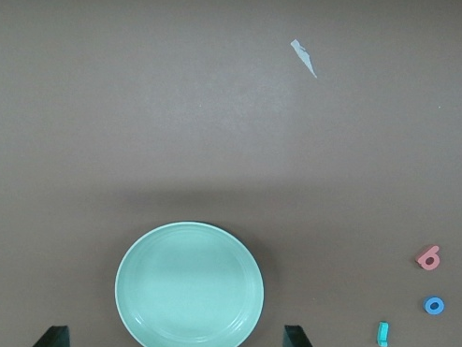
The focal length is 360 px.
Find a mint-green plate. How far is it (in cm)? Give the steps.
Position in the image: (190, 288)
Opposite edges: (115, 291), (263, 291)
Span in pixels = 263 - 115 = 148 px
True span: about 19.7 cm
Distance = focal length * true span / span in pixels = 360 * 19.7 / 148 = 47.9 cm
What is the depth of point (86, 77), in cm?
46.6
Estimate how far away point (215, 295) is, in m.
0.499
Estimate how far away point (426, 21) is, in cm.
43.7
